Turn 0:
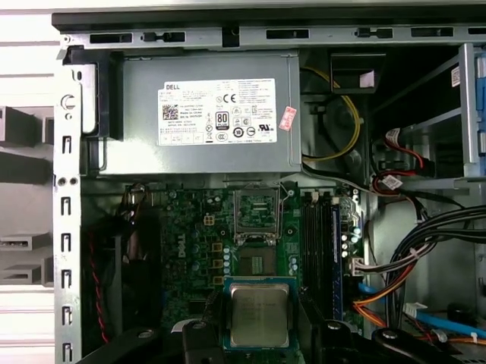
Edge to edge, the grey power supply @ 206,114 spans 7.9 centimeters.
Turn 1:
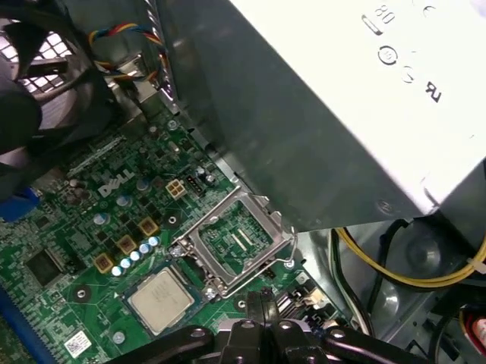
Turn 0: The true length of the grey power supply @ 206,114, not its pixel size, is 11.5 centimeters.
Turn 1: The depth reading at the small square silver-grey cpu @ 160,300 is 19.5 centimeters.
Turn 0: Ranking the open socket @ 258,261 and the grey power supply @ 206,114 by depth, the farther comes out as the open socket.
